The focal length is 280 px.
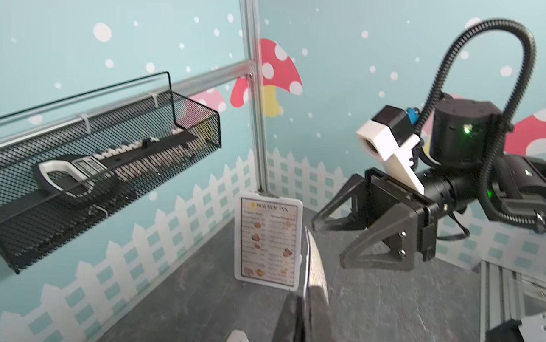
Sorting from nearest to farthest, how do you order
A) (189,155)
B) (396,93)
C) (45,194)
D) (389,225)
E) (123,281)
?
(389,225)
(45,194)
(189,155)
(396,93)
(123,281)

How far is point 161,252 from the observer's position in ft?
2.67

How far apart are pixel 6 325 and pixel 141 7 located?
598 millimetres

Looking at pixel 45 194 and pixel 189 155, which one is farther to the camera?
pixel 189 155

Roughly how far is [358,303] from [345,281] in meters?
0.06

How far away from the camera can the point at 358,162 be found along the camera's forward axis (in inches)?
32.74

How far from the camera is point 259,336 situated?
64.1 centimetres

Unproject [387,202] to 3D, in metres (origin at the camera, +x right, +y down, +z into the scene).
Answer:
(0.125, 0.031, 0.298)

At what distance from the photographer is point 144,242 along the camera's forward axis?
76.1cm

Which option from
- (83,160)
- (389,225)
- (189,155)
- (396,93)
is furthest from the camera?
(396,93)

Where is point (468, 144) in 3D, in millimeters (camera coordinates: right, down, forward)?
(206, -26, 280)

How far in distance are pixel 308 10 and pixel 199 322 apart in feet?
2.49

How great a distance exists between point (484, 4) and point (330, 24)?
13.26 inches

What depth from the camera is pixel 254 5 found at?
80.3 centimetres

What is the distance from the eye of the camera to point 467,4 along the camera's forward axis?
517mm

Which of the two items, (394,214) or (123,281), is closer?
(394,214)

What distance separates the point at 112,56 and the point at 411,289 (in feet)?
2.69

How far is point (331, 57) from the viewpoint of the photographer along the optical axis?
2.421 feet

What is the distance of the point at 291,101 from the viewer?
87.9cm

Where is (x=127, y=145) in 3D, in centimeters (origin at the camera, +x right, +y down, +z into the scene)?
(-27.4, -4.8, 57.3)

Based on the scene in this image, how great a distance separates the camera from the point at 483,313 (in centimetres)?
62.3

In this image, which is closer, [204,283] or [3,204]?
[3,204]

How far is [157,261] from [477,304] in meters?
0.80
